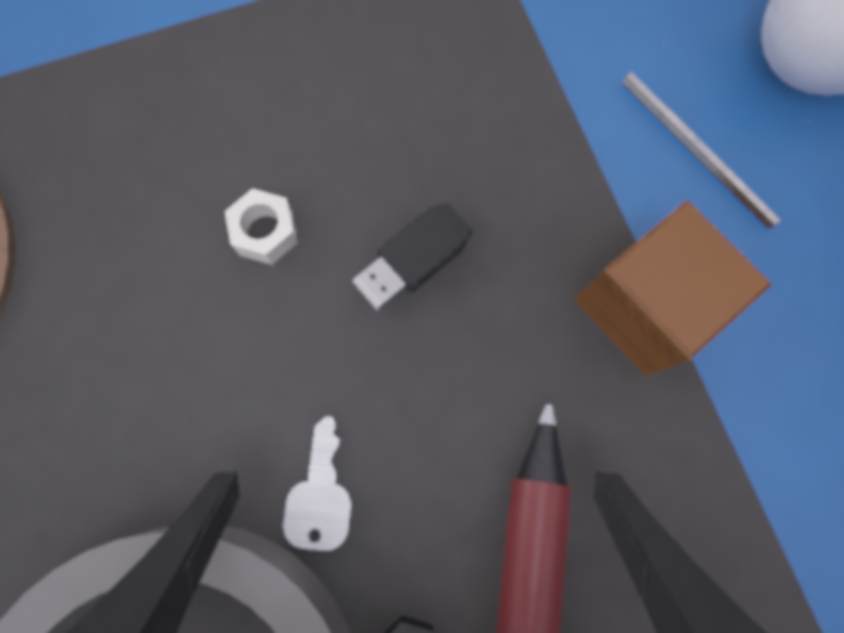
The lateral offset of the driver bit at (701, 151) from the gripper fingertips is 9.6 cm right.
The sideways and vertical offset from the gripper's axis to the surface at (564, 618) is 4.3 cm right and 5.2 cm down.
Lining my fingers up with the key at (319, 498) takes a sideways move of 2.8 cm left.
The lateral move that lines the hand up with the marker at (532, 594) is 3.1 cm right.
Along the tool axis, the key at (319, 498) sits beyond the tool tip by 2.4 cm.
